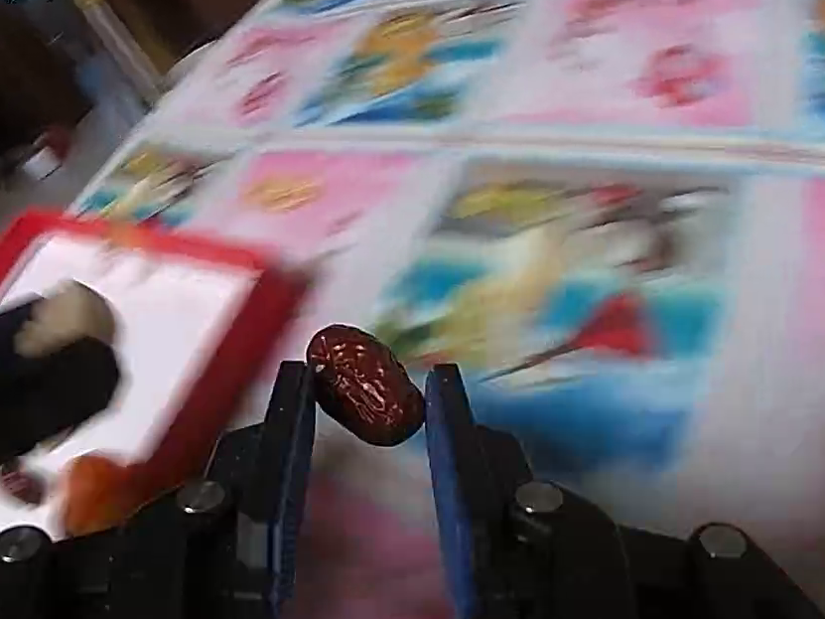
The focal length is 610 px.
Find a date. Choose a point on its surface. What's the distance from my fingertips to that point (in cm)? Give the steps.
Where the fingertips would meet: pixel (372, 390), depth ≈ 12.9 cm
Date: pixel (366, 386), depth ≈ 11.7 cm
Forward = object depth - fingertip depth = 11.7 - 12.9 = -1.2 cm
Right of the fingertips ≈ -0.1 cm
Down from the fingertips ≈ -0.4 cm
Total distance = sqrt(forward^2 + right^2 + down^2) = sqrt((-1.2)^2 + (-0.1)^2 + (-0.4)^2) = 1.3 cm
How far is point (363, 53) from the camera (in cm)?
39.6
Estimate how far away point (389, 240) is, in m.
0.256
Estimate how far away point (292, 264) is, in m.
0.276
